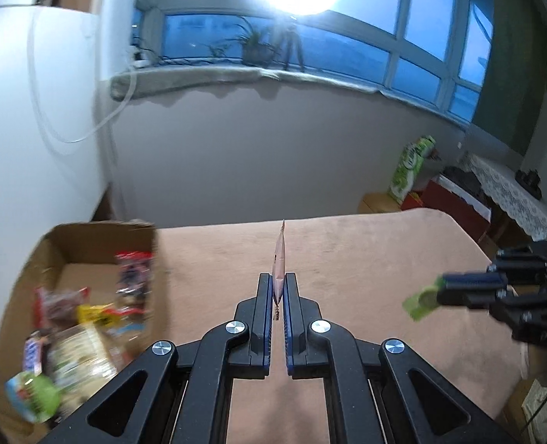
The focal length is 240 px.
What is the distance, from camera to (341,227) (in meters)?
0.37

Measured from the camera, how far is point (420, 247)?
0.36m

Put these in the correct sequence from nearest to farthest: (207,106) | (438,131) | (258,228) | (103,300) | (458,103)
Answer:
(103,300) < (258,228) < (207,106) < (438,131) < (458,103)

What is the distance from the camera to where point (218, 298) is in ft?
0.81

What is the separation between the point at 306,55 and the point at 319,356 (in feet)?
5.14

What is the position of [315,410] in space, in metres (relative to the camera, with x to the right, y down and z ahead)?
(0.037, 0.170, 0.161)

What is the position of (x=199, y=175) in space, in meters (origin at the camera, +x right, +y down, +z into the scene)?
(-0.234, -0.148, 0.718)

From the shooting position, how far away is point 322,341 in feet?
0.24

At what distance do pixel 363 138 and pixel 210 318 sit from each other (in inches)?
31.39

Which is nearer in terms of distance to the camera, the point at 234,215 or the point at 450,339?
the point at 450,339

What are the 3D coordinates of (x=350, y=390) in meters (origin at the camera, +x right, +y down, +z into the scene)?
(0.021, 0.046, 0.051)

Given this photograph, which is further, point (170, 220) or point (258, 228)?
point (170, 220)

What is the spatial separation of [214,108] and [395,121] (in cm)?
66.2

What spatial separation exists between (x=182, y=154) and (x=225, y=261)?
0.49m

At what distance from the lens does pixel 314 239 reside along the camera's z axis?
1.120 feet

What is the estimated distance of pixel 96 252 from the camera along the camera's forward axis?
0.23 m

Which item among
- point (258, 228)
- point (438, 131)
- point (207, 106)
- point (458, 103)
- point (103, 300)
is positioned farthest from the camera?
point (458, 103)

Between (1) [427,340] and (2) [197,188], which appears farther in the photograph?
(2) [197,188]

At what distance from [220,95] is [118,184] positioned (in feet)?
1.41

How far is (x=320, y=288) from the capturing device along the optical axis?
0.28m

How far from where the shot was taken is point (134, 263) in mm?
223

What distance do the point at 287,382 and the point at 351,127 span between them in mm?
782

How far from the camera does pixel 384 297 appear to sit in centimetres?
27.1
